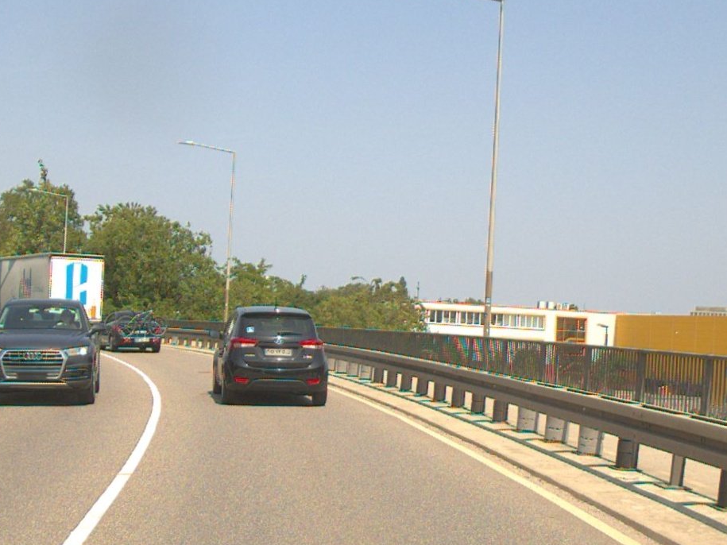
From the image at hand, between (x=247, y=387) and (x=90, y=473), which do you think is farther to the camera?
(x=247, y=387)

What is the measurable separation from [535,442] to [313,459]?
2.90 meters

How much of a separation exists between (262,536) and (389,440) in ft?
23.3

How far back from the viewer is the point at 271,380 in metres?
20.4

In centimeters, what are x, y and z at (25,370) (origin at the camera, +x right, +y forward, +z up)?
(-547, 2072, -151)

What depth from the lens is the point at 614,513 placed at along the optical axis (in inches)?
393

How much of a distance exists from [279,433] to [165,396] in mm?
6945

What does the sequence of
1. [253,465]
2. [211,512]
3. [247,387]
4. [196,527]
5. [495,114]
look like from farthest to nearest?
[495,114] → [247,387] → [253,465] → [211,512] → [196,527]

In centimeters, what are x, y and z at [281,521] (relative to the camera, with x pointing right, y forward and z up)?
(-61, 952, -177)

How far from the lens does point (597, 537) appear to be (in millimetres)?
8920

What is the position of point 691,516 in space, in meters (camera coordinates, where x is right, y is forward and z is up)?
(2.43, 9.47, -1.72)

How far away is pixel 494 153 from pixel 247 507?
20.2m

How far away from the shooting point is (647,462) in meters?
13.0

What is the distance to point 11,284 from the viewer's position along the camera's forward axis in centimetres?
6783

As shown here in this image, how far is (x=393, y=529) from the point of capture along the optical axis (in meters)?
9.16

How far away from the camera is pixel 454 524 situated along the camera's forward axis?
9455mm

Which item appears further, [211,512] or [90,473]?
[90,473]

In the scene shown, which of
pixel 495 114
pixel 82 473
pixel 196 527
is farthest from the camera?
pixel 495 114

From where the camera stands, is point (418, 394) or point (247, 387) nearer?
point (247, 387)

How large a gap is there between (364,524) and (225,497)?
1.86m

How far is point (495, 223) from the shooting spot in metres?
29.6

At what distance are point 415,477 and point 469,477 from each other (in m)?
0.51

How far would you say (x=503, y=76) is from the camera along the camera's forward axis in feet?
98.1
